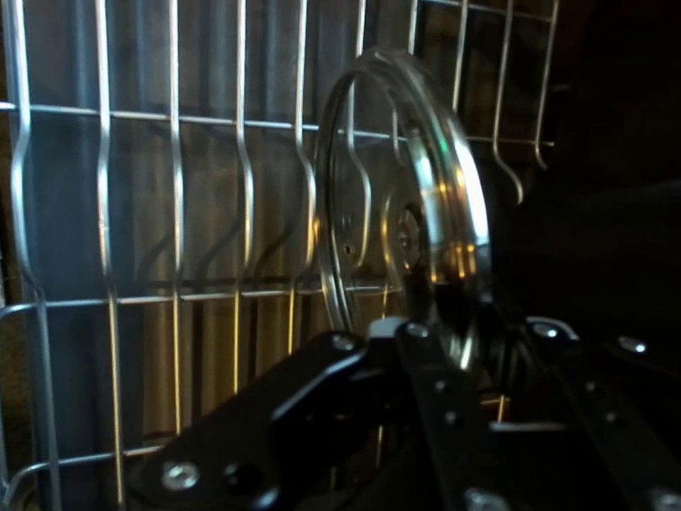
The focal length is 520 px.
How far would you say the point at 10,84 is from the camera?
23.4 centimetres

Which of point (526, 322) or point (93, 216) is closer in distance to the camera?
point (526, 322)

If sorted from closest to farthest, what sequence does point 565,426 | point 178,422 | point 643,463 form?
point 643,463 → point 565,426 → point 178,422

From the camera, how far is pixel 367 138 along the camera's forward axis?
292 millimetres

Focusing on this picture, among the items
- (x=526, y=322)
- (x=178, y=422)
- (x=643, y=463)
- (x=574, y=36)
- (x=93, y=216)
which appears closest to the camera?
(x=643, y=463)

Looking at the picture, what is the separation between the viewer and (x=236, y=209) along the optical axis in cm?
28.6

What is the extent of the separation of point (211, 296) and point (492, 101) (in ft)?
0.659

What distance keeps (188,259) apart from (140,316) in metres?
0.039

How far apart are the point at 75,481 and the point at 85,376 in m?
0.059

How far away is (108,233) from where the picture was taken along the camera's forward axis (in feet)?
0.860

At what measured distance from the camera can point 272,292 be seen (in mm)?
295

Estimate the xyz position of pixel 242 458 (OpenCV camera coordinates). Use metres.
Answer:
(-0.016, 0.034, 0.087)

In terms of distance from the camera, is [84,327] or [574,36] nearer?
[84,327]

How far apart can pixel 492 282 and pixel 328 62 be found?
0.169m

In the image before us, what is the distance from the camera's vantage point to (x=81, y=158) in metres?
0.256

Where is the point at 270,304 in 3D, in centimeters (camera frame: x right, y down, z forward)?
(-4.0, 2.8, 30.0)

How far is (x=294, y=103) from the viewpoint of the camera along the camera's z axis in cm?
27.6

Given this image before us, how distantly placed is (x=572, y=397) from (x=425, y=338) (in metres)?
0.038

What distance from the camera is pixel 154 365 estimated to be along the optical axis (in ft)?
0.937

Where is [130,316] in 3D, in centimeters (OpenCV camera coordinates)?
(-11.0, 3.2, 27.6)

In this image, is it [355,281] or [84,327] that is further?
[355,281]

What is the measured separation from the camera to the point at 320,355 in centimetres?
11.6

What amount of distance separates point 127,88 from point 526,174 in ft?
0.769
